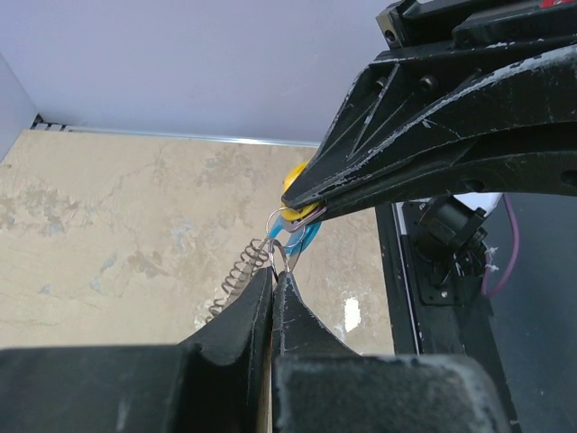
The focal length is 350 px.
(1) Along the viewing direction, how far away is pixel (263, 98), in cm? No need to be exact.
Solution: 70 cm
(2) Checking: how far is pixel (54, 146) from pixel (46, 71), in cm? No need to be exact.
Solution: 14 cm
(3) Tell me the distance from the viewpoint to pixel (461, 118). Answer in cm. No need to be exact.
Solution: 12 cm
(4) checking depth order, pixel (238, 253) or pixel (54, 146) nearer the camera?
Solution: Pixel (238, 253)
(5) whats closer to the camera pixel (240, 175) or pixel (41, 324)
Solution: Pixel (41, 324)
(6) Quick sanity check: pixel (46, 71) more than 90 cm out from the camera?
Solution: Nope
